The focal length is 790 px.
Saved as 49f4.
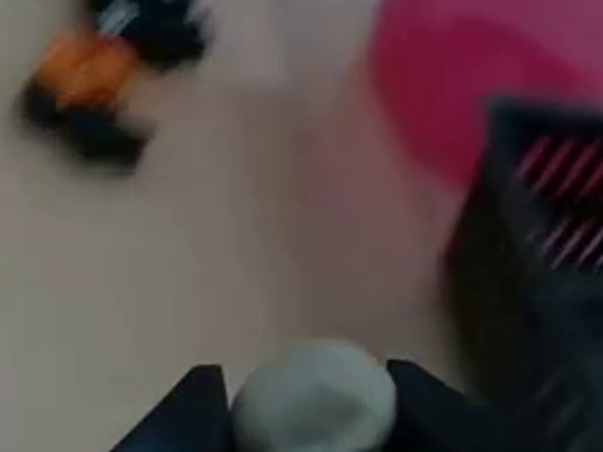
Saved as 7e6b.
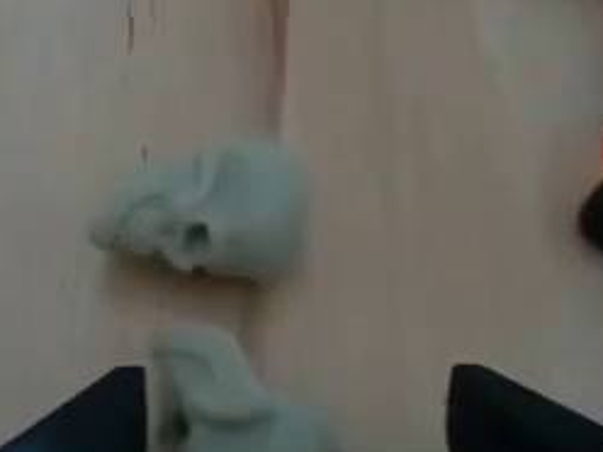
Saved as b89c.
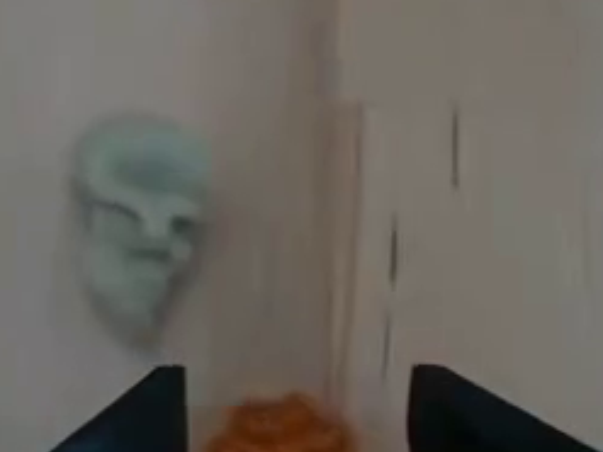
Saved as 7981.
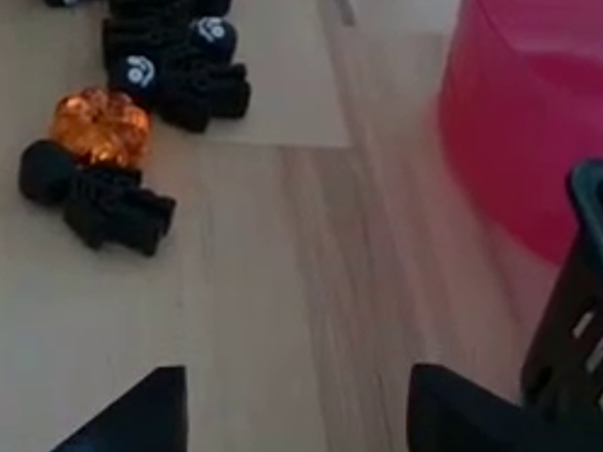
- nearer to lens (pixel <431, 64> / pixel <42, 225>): Pixel <42, 225>
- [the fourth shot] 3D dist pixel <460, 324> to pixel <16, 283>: 9.8 cm
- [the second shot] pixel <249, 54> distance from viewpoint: 16.0 cm
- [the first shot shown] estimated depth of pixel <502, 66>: 28.1 cm
